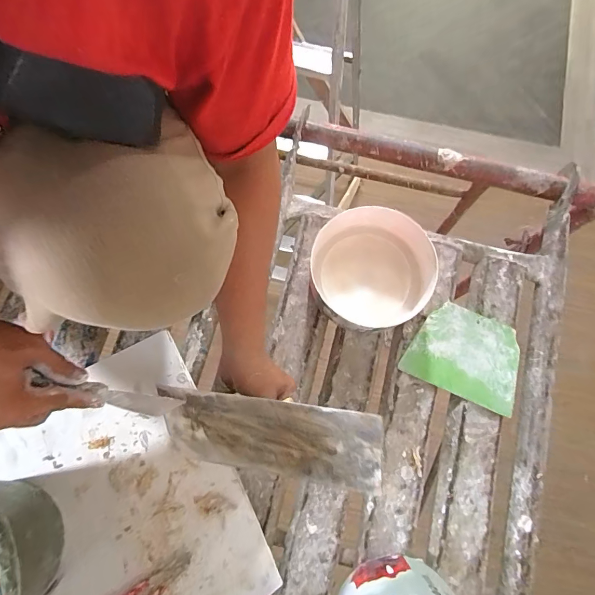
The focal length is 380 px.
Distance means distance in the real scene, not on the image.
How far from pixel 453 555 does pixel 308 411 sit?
0.319m

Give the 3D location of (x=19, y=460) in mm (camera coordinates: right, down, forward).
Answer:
(-380, 223, 524)

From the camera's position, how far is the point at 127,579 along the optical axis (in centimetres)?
48.5

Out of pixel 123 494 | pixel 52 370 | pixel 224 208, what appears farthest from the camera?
pixel 123 494

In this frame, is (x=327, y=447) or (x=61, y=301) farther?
(x=327, y=447)

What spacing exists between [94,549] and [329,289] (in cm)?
47.6

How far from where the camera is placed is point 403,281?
0.594 m

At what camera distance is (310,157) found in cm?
73.2

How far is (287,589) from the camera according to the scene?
0.506m

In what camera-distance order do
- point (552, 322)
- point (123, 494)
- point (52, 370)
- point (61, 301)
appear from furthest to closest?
point (552, 322)
point (123, 494)
point (52, 370)
point (61, 301)

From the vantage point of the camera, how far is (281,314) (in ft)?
1.951

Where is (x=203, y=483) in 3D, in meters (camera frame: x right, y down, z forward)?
(-0.126, 0.249, 0.514)

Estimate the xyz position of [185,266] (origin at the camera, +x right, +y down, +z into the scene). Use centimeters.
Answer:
(-7.2, -2.0, 24.7)

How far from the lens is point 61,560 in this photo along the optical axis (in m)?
0.485

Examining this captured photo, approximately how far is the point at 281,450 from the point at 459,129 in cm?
260.6

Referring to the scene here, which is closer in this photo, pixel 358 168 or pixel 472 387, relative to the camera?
pixel 472 387

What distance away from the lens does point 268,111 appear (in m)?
0.349

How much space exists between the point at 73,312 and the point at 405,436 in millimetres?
474

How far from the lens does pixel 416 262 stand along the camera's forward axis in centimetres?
58.2

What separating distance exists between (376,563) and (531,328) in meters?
0.407

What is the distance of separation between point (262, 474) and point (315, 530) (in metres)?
0.102

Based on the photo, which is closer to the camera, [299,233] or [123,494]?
[123,494]

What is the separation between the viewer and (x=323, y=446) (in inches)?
16.34
